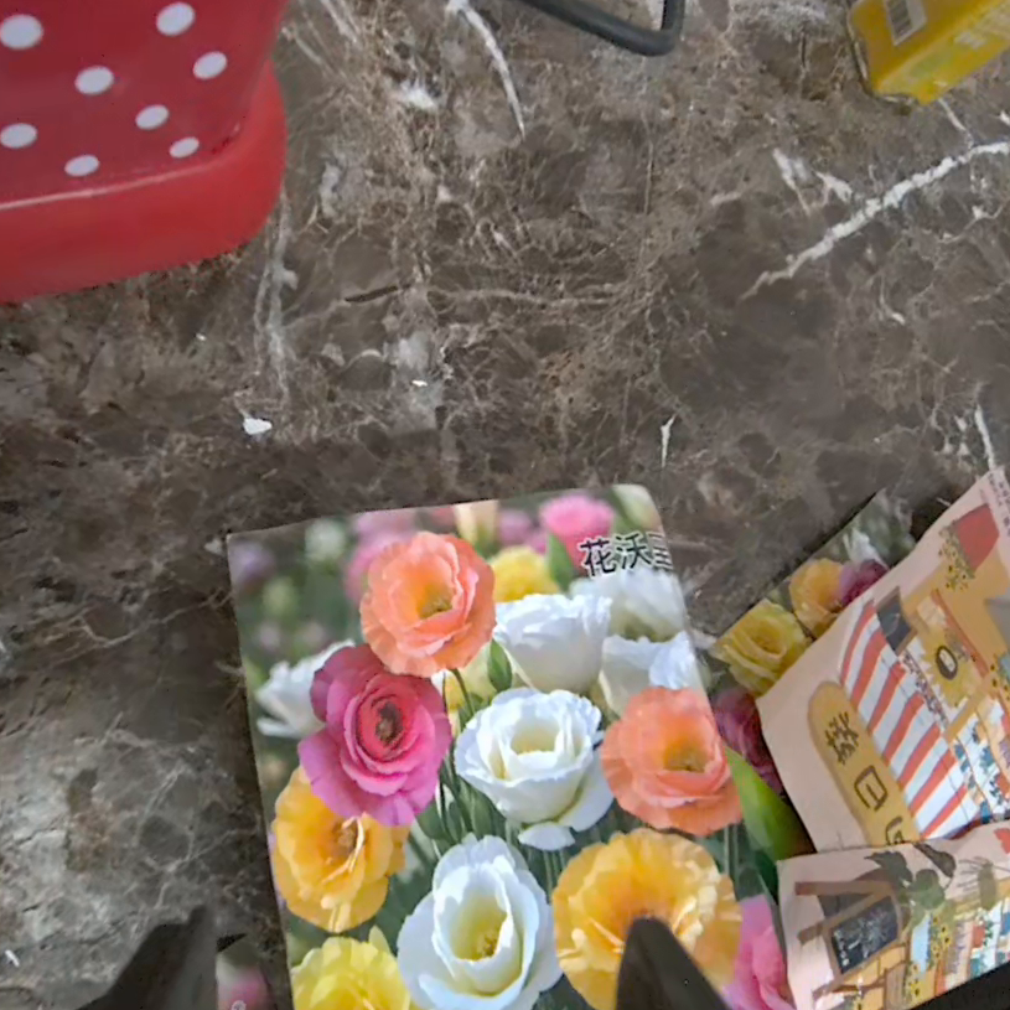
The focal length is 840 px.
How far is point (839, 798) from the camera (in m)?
0.259
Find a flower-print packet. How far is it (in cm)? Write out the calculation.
Pixel: (485, 733)
Edge pixels: (278, 894), (745, 830)
Size in the image = sqrt((745 - 278)**2 + (894 - 830)**2) = 471 px
Actual size ~ 10.3 cm
Distance from the camera = focal length * actual size / size in the image = 840 * 10.3 / 471 = 18.4 cm
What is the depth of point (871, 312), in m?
0.332
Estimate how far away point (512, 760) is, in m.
0.180
